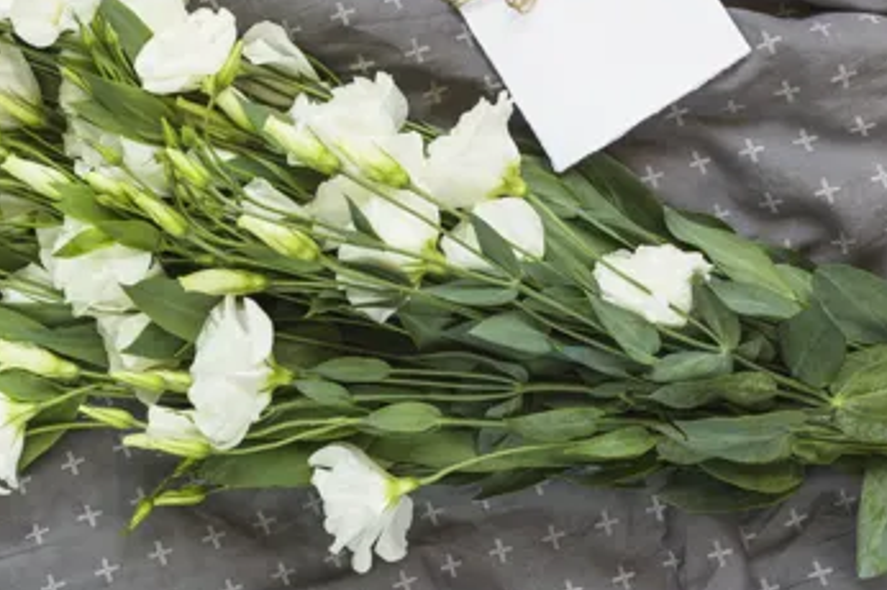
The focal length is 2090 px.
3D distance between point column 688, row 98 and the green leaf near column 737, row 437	187 millimeters
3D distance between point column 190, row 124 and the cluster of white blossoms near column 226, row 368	122 millimeters
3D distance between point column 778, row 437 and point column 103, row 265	332 millimeters
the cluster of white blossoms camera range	957 millimeters
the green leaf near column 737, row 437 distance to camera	999 millimeters
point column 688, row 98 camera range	1089 millimeters
